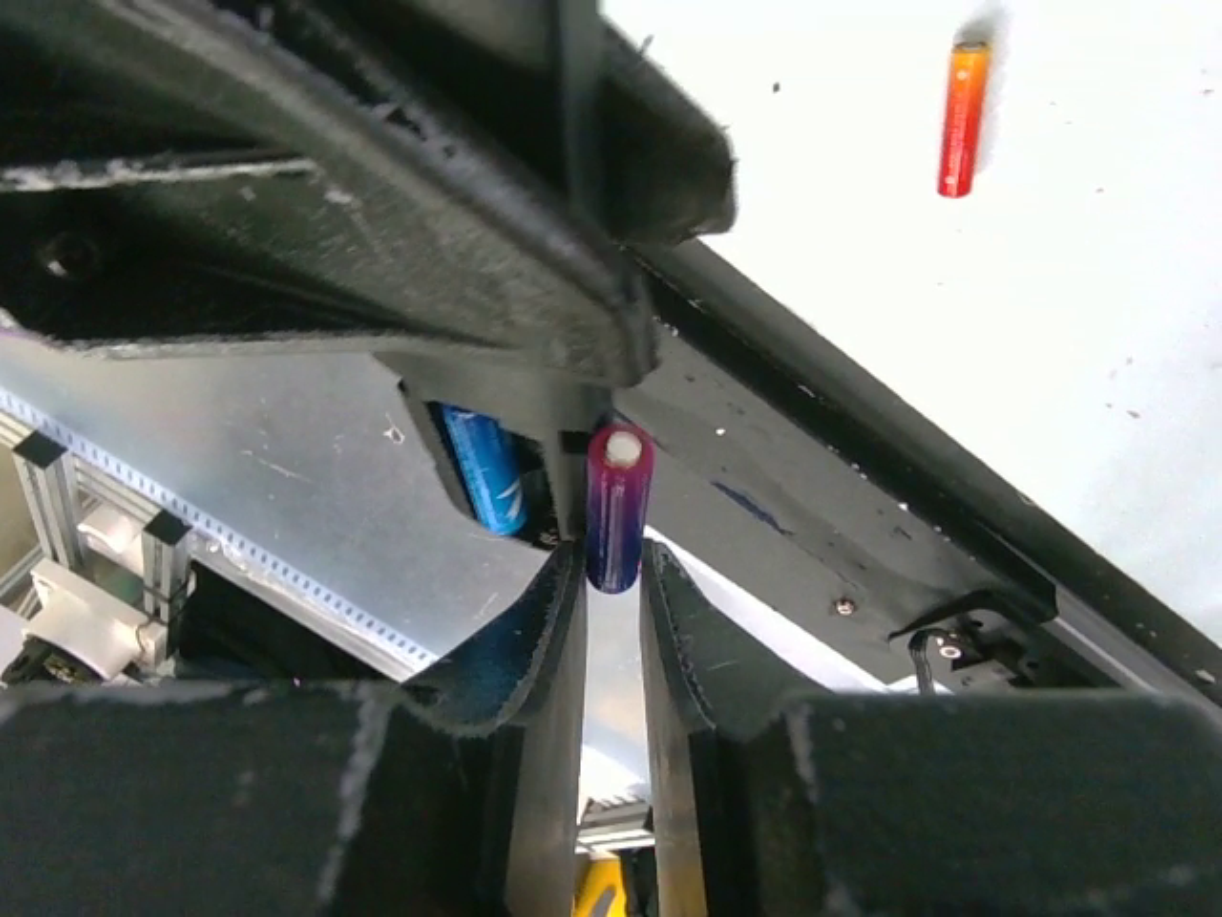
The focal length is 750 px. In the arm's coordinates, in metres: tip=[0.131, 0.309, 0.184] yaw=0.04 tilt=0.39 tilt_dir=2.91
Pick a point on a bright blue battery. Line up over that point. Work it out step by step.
Bright blue battery: pixel (482, 444)
Where the gripper would land: (794, 194)
Offset right in the image ≈ -0.021 m
Offset up in the image ≈ 0.029 m (as if seen from straight overhead; perspective puts the point's pixel below the landing spot)
Image right, in the arm's axes = (cos(yaw), sin(yaw)) = (cos(0.04), sin(0.04)) = (0.999, 0.040)
Image up, in the arm's axes = (-sin(yaw), cos(yaw)) = (-0.040, 0.999)
Move = offset right · image right + offset up · image up = -0.021 · (0.999, 0.040) + 0.029 · (-0.040, 0.999) = (-0.022, 0.028) m
New position = tip + move = (0.131, 0.309) + (-0.022, 0.028) = (0.109, 0.337) m
Distance to move = √((-0.022)² + 0.028²) = 0.036 m
Lined up already (within 0.02 m)? 0.036 ≥ 0.02, so no
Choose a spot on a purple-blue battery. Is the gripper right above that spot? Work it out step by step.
Purple-blue battery: pixel (617, 467)
Where the gripper would land: (794, 194)
Offset right in the image ≈ 0.005 m (as if seen from straight overhead; perspective puts the point's pixel left of the landing spot)
Offset up in the image ≈ 0.035 m (as if seen from straight overhead; perspective puts the point's pixel below the landing spot)
Image right, in the arm's axes = (cos(yaw), sin(yaw)) = (cos(0.04), sin(0.04)) = (0.999, 0.040)
Image up, in the arm's axes = (-sin(yaw), cos(yaw)) = (-0.040, 0.999)
Move = offset right · image right + offset up · image up = 0.005 · (0.999, 0.040) + 0.035 · (-0.040, 0.999) = (0.004, 0.035) m
New position = tip + move = (0.131, 0.309) + (0.004, 0.035) = (0.135, 0.344) m
Distance to move = √(0.004² + 0.035²) = 0.035 m
Lined up (within 0.02 m)? 0.035 ≥ 0.02, so no
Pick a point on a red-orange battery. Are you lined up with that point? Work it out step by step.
Red-orange battery: pixel (969, 58)
Where the gripper would land: (794, 194)
Offset right in the image ≈ 0.043 m
Offset up in the image ≈ 0.052 m
Image right, in the arm's axes = (cos(yaw), sin(yaw)) = (cos(0.04), sin(0.04)) = (0.999, 0.040)
Image up, in the arm's axes = (-sin(yaw), cos(yaw)) = (-0.040, 0.999)
Move = offset right · image right + offset up · image up = 0.043 · (0.999, 0.040) + 0.052 · (-0.040, 0.999) = (0.041, 0.054) m
New position = tip + move = (0.131, 0.309) + (0.041, 0.054) = (0.172, 0.363) m
Distance to move = √(0.041² + 0.054²) = 0.068 m
Lined up (within 0.02 m)? 0.068 ≥ 0.02, so no
